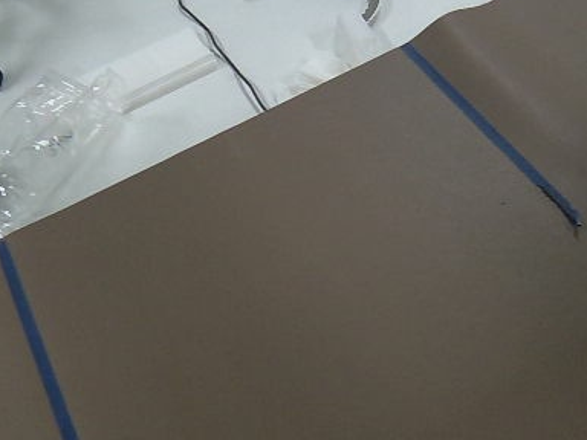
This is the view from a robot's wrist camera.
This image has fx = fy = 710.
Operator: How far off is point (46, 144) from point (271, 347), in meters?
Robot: About 0.416 m, straight-line.
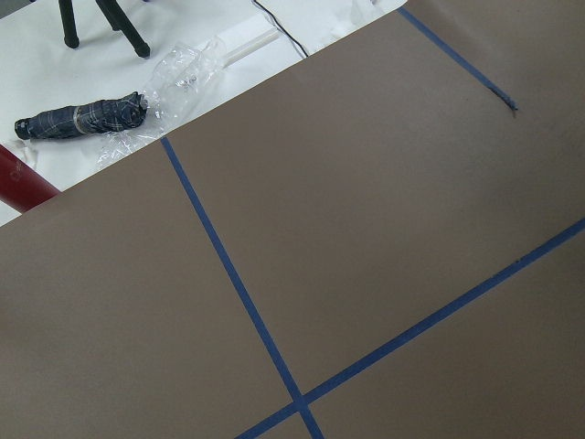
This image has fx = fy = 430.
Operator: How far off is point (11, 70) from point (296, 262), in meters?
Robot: About 0.813 m, straight-line.
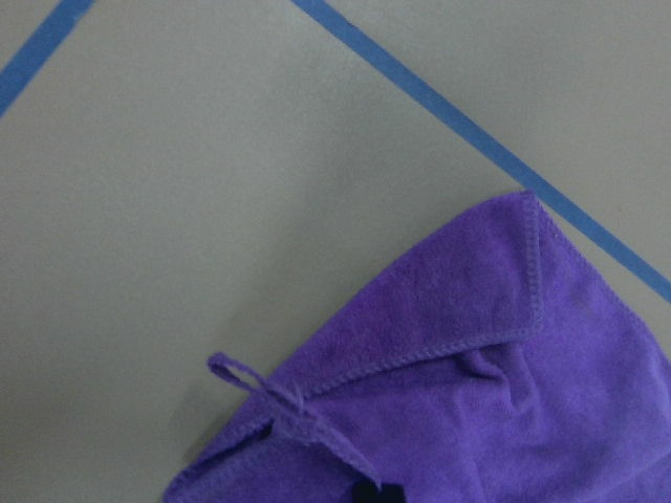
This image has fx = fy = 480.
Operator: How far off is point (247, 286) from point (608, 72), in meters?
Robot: About 0.221 m, straight-line.
